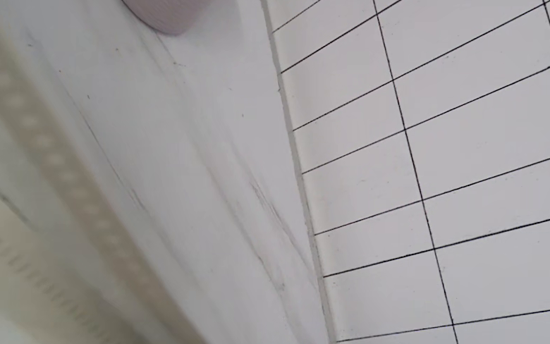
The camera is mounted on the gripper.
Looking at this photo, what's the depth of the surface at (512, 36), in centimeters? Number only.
48.2
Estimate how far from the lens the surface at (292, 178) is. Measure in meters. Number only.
0.585
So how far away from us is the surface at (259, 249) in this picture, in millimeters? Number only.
501
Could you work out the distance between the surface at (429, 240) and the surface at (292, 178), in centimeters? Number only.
17.6
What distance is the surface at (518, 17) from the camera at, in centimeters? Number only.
48.1
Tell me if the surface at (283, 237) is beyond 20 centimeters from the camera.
yes
